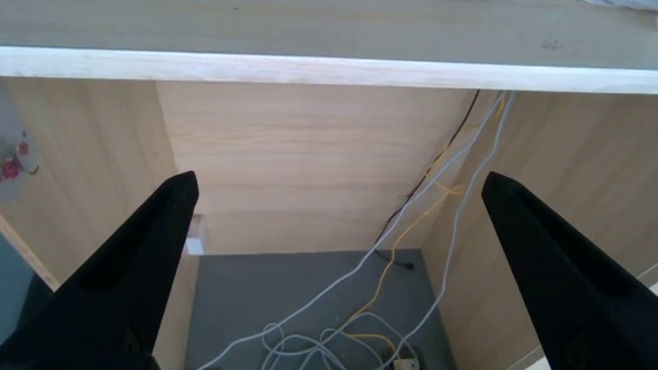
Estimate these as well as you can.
larger camera distance the spot at [94, 182] or the spot at [235, 255] ... The spot at [235, 255].
the spot at [75, 151] z-depth ... 17 inches.
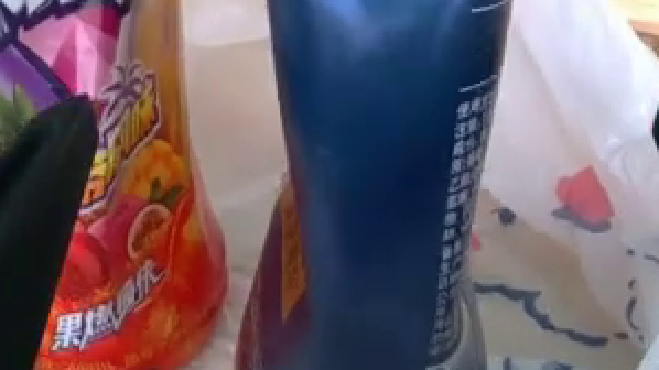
larger camera distance the spot at [230, 324] or the spot at [53, 78] ... The spot at [230, 324].
the spot at [408, 1] z-depth ... 4 inches.
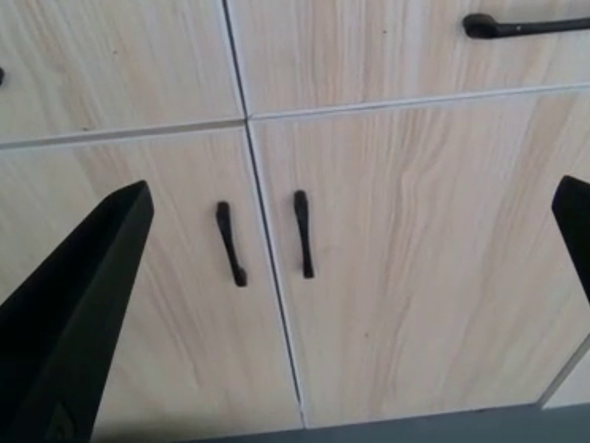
larger camera distance the spot at [319, 159] or the spot at [245, 383] ... The spot at [245, 383].
the spot at [522, 305] z-depth ... 29 inches.
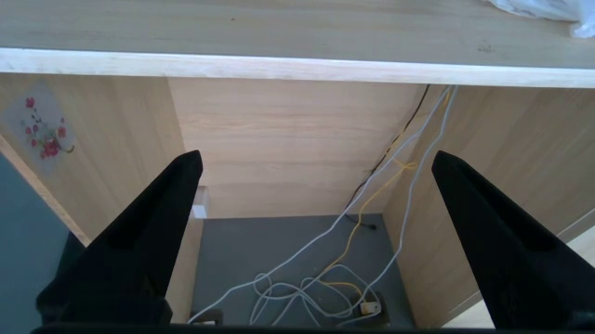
larger camera distance the spot at [397, 298] or the spot at [148, 14] ... The spot at [397, 298].
the spot at [36, 138] z-depth ... 13 inches.
